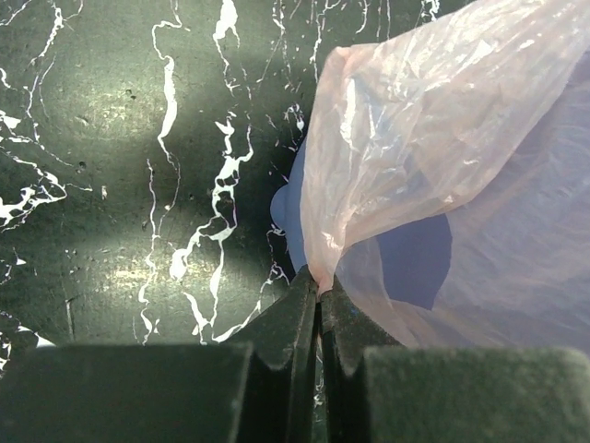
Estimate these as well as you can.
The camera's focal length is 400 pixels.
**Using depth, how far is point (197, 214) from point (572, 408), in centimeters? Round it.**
About 26 centimeters.

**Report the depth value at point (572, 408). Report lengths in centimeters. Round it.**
Roughly 3 centimeters.

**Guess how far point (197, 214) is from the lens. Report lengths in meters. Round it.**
It's roughly 0.27 meters from the lens.

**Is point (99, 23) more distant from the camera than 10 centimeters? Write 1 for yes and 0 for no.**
1

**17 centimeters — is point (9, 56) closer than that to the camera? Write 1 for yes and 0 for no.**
0

